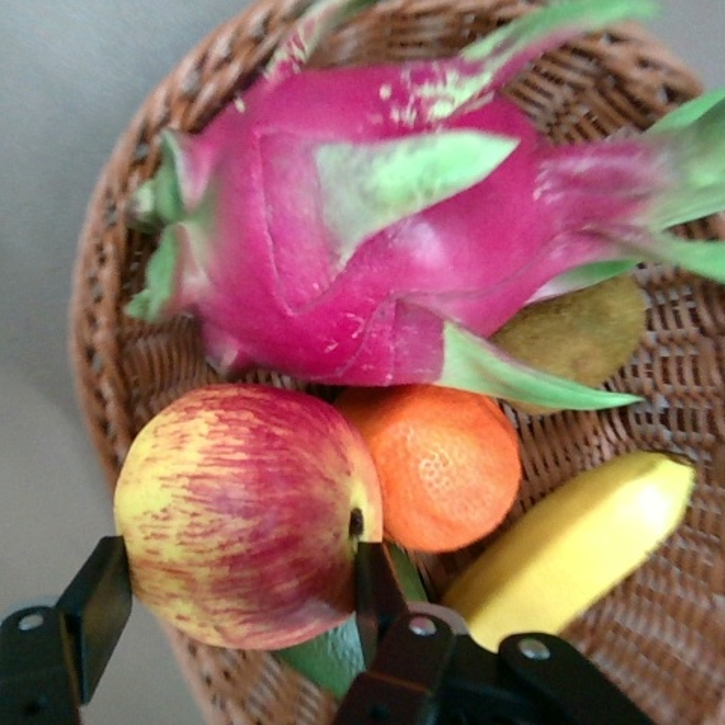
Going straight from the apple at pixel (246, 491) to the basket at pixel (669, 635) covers 23.5 cm.
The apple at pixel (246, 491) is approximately 7.0 cm in width.
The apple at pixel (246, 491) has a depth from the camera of 13.4 cm.
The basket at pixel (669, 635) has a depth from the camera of 25.6 cm.
